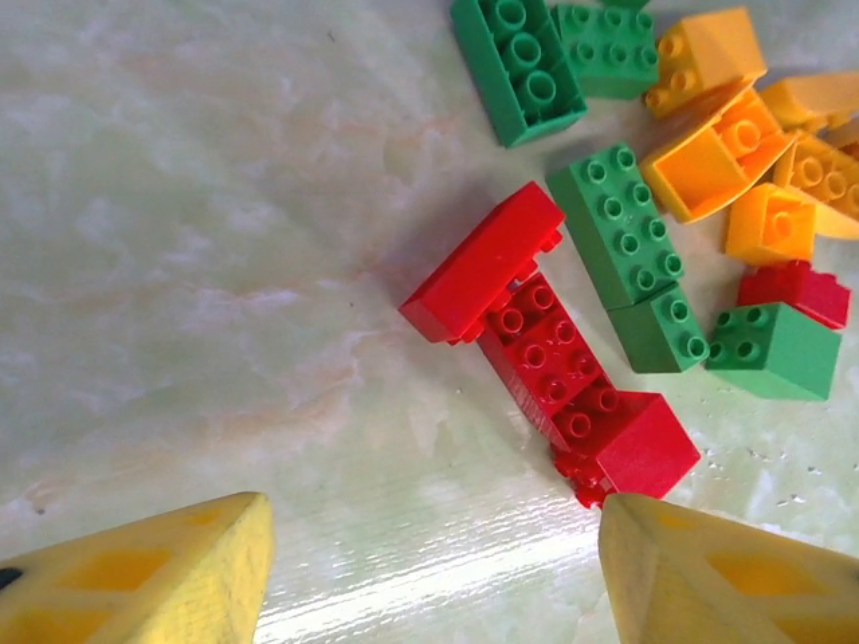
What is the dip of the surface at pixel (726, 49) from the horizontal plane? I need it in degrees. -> 1
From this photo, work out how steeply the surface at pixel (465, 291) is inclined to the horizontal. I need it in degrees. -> 3
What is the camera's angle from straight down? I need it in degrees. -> 18
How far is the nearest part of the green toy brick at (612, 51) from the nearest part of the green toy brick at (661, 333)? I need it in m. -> 0.090
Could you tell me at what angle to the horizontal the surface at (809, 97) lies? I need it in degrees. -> 1
